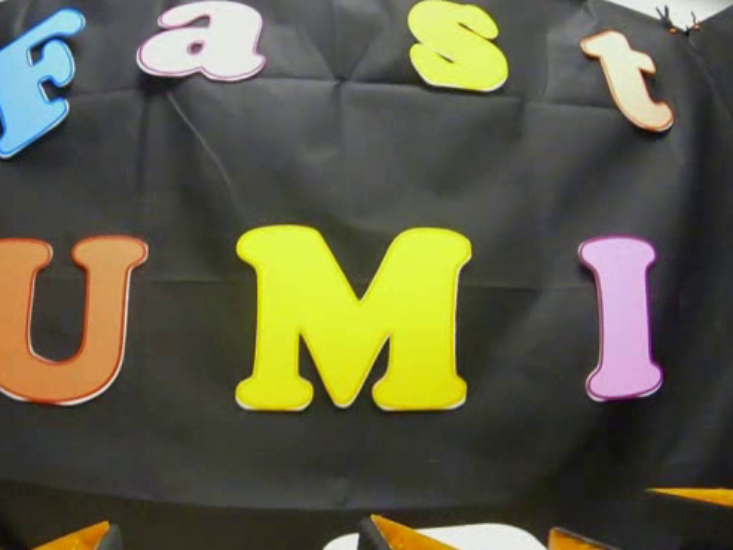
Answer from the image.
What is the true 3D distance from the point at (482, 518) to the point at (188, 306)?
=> 23.4 inches
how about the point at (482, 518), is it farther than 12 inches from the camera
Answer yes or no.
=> Yes
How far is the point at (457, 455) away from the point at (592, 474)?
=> 10.0 inches
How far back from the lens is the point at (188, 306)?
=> 24.9 inches
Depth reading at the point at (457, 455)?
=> 26.3 inches
